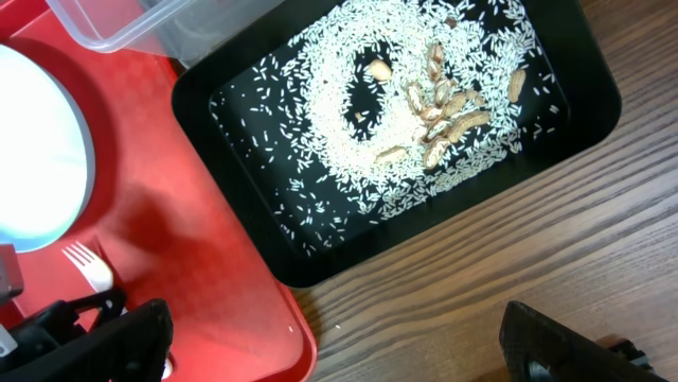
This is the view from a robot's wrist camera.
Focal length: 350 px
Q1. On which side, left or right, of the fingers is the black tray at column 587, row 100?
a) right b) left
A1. a

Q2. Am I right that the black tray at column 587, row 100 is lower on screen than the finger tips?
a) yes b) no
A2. b

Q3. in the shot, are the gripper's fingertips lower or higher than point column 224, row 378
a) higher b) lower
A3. a

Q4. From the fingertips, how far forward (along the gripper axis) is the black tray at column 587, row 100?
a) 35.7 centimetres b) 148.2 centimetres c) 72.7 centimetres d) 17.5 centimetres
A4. d

